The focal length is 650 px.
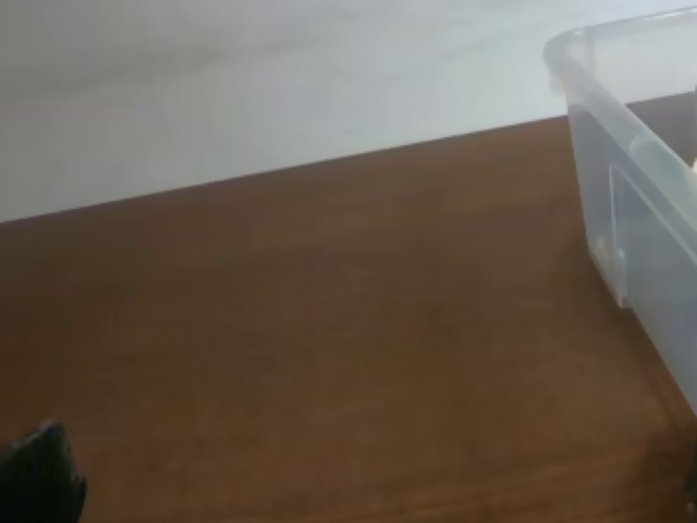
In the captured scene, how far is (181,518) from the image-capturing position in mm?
313

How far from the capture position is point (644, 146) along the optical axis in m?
0.24

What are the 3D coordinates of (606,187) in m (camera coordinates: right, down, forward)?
(0.135, -0.038, 0.328)

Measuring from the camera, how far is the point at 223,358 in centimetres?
40.8

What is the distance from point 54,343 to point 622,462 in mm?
378

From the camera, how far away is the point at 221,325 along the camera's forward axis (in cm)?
44.0

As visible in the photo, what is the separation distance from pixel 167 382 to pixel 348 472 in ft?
0.47

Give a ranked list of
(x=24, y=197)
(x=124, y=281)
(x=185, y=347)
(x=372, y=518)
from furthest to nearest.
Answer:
(x=24, y=197)
(x=124, y=281)
(x=185, y=347)
(x=372, y=518)

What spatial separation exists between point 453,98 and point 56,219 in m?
0.41

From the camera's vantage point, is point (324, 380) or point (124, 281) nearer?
point (324, 380)

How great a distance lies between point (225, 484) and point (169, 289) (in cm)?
20.5

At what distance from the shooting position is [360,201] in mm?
545

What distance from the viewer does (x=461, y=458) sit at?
0.30 meters

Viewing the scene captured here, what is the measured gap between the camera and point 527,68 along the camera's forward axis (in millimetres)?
582

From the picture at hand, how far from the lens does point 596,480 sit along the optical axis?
276 millimetres

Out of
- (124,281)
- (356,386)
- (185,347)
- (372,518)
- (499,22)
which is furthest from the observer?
(499,22)

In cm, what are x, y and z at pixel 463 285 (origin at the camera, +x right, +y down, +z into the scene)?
(7.5, 1.5, 41.4)

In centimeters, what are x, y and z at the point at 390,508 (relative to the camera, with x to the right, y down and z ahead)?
(1.9, 10.9, 29.1)

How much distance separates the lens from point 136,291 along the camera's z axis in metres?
0.50

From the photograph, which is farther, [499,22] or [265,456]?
[499,22]

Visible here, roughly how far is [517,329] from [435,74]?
0.31 meters

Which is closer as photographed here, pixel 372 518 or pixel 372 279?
pixel 372 518

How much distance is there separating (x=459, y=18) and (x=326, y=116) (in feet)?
0.50
